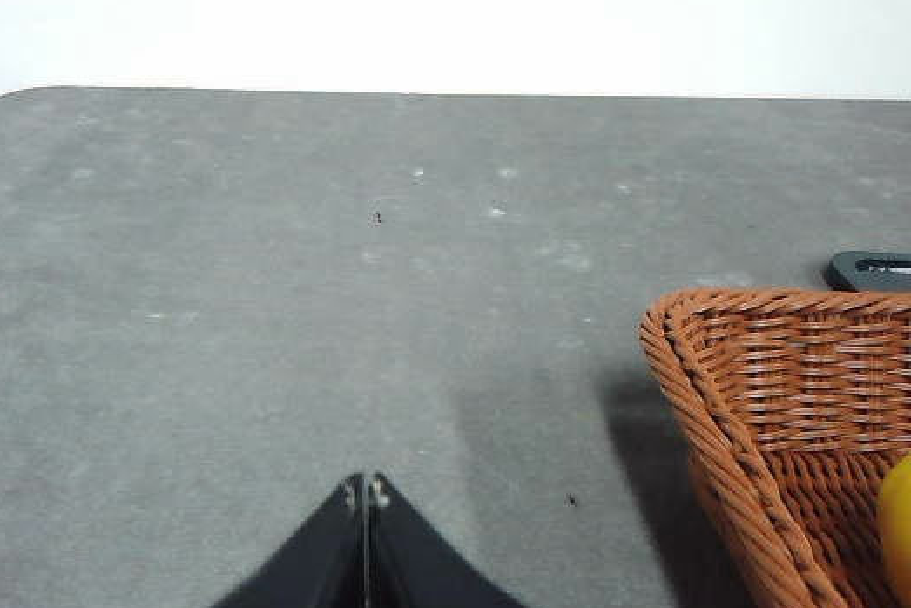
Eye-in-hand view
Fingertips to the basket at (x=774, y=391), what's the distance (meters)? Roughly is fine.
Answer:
0.23
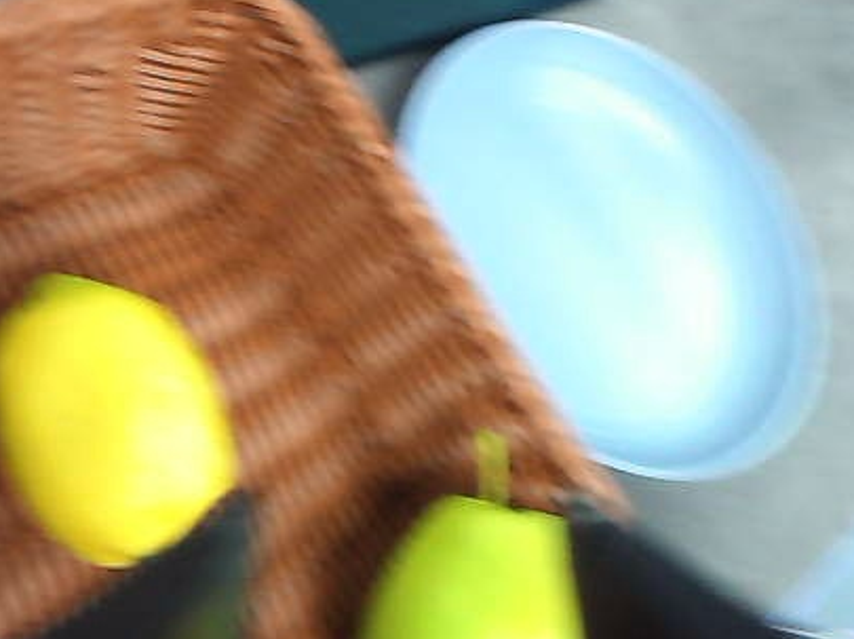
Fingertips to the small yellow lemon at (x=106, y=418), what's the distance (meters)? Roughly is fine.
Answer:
0.13
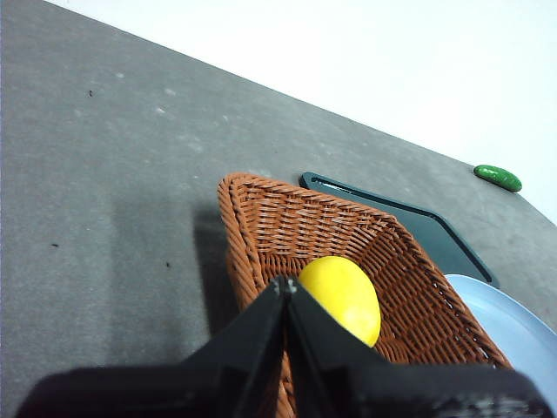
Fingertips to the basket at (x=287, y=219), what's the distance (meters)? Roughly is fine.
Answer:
0.21
